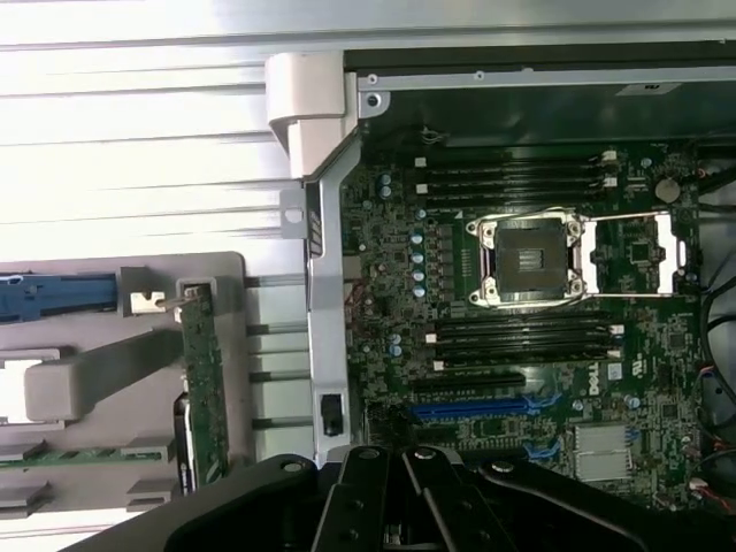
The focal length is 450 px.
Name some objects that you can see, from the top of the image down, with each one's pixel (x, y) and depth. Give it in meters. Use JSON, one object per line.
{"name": "gray plastic part", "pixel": [130, 280], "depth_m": 0.341}
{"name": "gray plastic part", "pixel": [182, 284], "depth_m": 0.330}
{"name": "blue plastic part", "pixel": [23, 297], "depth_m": 0.237}
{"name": "gray plastic part", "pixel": [68, 389], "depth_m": 0.230}
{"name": "green circuit board", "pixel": [596, 391], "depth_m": 0.368}
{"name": "blue plastic part", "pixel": [523, 405], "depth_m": 0.358}
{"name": "green circuit board", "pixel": [207, 413], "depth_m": 0.320}
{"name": "gray plastic part", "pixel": [162, 445], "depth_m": 0.350}
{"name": "blue plastic part", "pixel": [546, 453], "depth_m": 0.358}
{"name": "green circuit board", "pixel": [41, 458], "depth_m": 0.351}
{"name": "gray plastic part", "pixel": [145, 495], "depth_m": 0.352}

